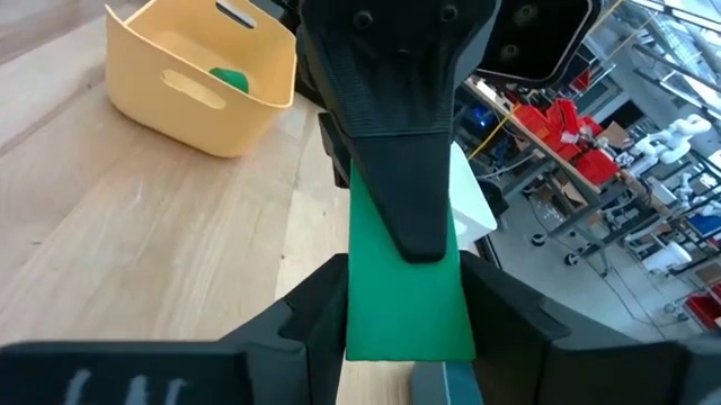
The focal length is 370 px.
Q1. Distance of the spot at (443,261) from the lens? (in cm) Number only.
A1. 9.5

Q2. Find the real distance, not the image one, between the spot at (454,313) and the spot at (443,261). (in cm) Number only.
A2. 1.3

Q3. From where this photo was taken, how far away is the spot at (83,168)? (in cm) Number only.
A3. 24.3

Q4. What distance separates the spot at (553,296) from the spot at (527,102)? (in cm) Number only.
A4. 151.7

